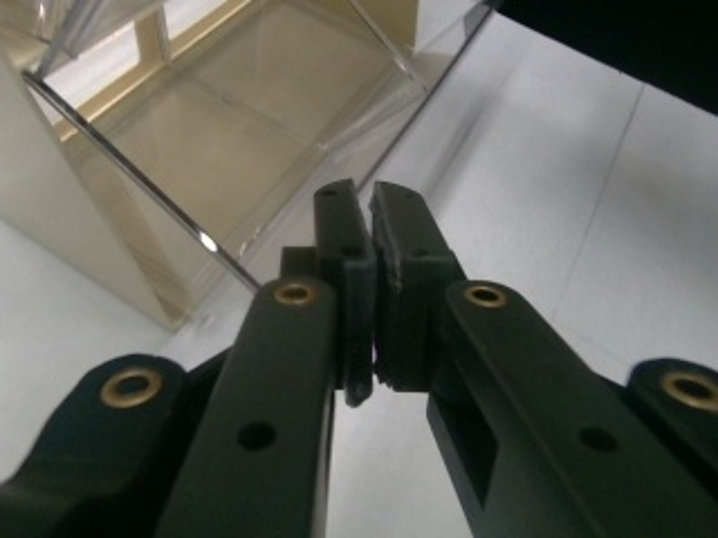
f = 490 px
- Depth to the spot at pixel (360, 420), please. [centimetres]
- roughly 21.7 centimetres
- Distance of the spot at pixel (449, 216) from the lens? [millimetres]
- roughly 288 millimetres
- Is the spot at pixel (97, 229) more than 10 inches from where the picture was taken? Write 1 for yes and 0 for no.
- 0
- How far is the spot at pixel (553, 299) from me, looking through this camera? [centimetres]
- roughly 27.3 centimetres
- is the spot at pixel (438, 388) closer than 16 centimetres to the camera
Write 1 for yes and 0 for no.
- 1
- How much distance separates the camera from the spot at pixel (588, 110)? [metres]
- roughly 0.363 metres
